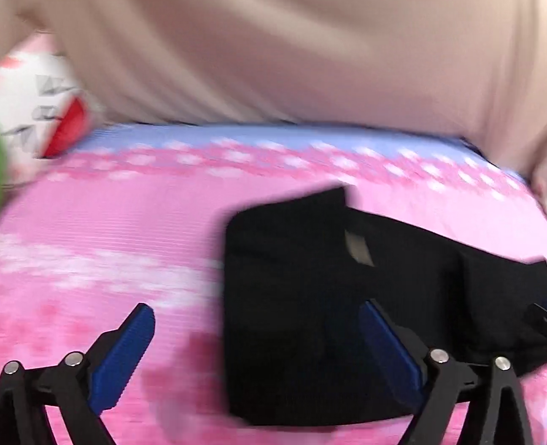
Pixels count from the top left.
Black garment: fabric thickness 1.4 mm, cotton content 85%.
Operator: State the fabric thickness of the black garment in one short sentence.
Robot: The black garment's fabric is 1.4 mm thick.
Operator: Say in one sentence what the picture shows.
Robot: A robot gripper with blue-padded fingers is positioned in front of a black garment lying on a pink patterned cloth.
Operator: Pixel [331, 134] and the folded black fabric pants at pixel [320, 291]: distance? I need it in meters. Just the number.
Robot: 0.40
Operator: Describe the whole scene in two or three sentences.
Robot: A black garment lies on a pink patterned cloth with white floral shapes and a blue band along its far edge. A beige surface rises behind it, and a white cushion-like item with red and black markings sits at the left. Two dark gripper fingers with blue pads reach in from the bottom of the view.
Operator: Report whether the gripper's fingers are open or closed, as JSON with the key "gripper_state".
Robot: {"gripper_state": "open"}
